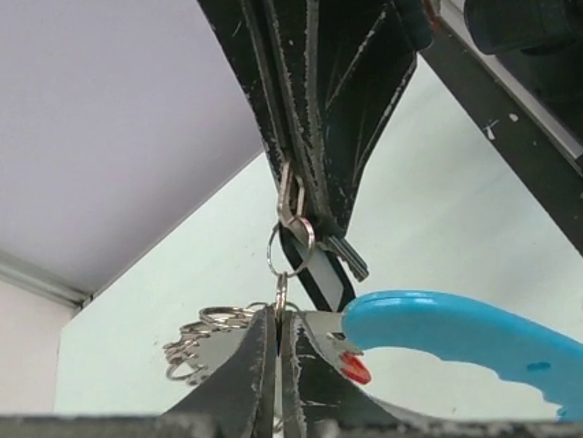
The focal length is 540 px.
So how far away from us is the spot at pixel (201, 117) in this picture?
A. 764 mm
B. 1500 mm
C. 2946 mm

A. 764 mm

Estimate the distance from the camera to the spot at pixel (152, 129).
A. 3582 mm
B. 7762 mm
C. 1653 mm
D. 763 mm

D. 763 mm

Determine whether the spot at pixel (37, 34) or the spot at pixel (574, 123) is closer to the camera.
A. the spot at pixel (574, 123)
B. the spot at pixel (37, 34)

A. the spot at pixel (574, 123)

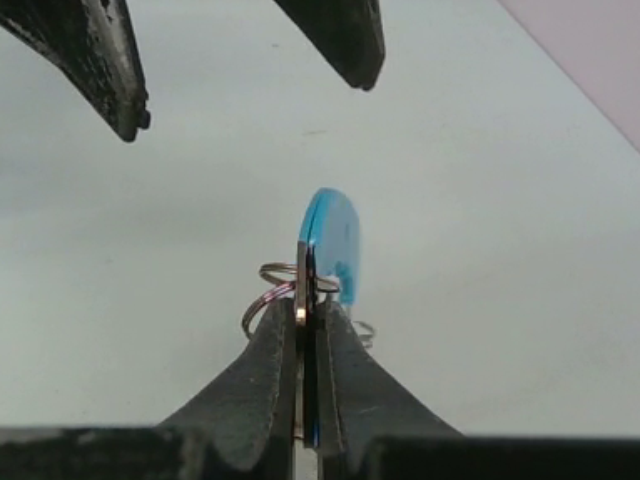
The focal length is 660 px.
So how far away from us is the spot at pixel (179, 37) in this picture?
A. 321 mm
B. 466 mm
C. 675 mm

C. 675 mm

Estimate the distance from the camera to the spot at pixel (380, 263).
A. 539 mm
B. 375 mm

A. 539 mm

Determine whether the spot at pixel (378, 430) or the spot at pixel (340, 146) is closer to the camera.
A. the spot at pixel (378, 430)
B. the spot at pixel (340, 146)

A. the spot at pixel (378, 430)

